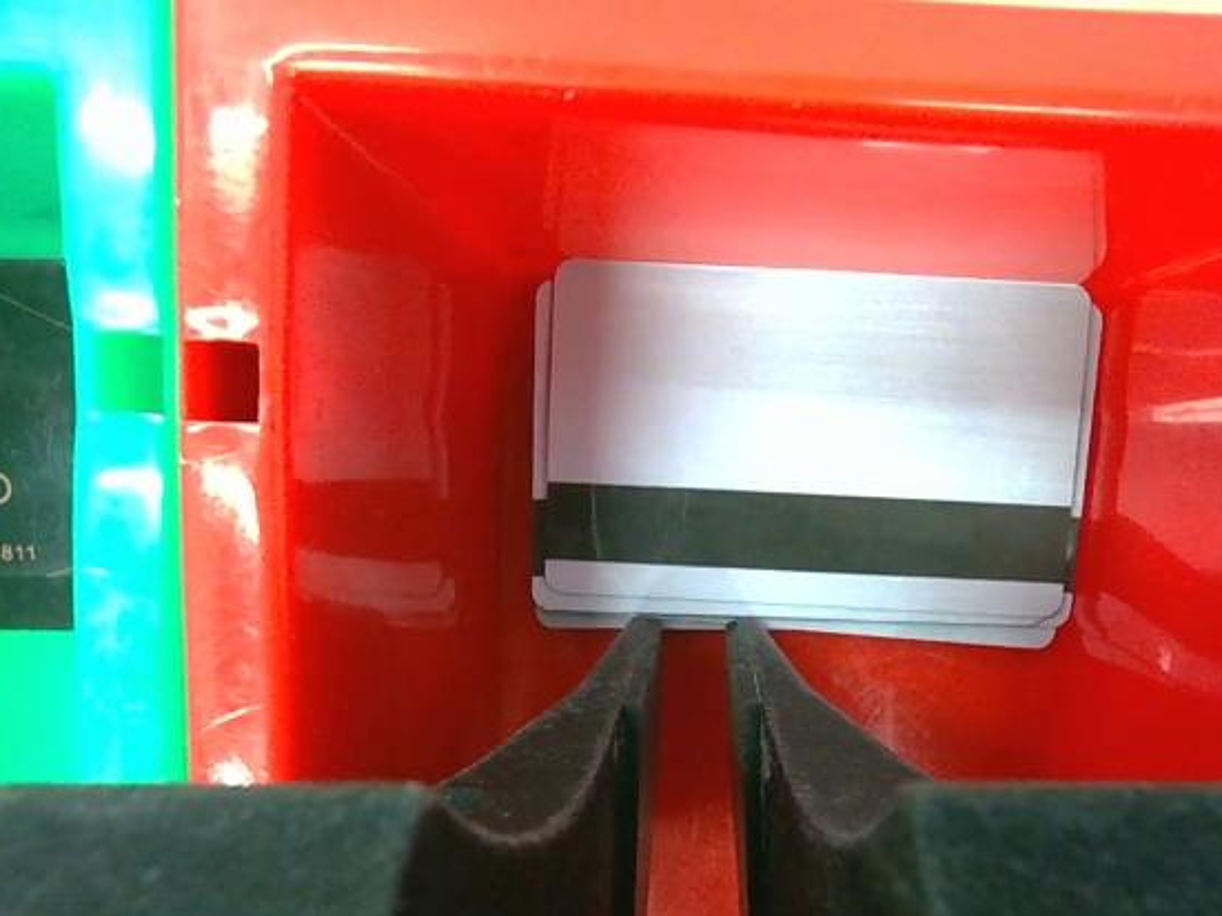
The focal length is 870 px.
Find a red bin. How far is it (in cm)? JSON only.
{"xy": [1218, 446], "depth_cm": 11.7}
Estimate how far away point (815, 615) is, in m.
0.146
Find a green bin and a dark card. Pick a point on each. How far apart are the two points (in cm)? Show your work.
Green bin: at (114, 333), depth ≈ 7.5 cm
Dark card: at (21, 446), depth ≈ 14.8 cm
Difference in the image plane ≈ 6.6 cm
Depth difference = 14.8 − 7.5 = 7.3 cm
Straight-line distance = √(difference in the image plane² + depth difference²) = √(6.6² + 7.3²) = 9.8 cm
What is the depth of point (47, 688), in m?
0.158
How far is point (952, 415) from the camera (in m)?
0.141
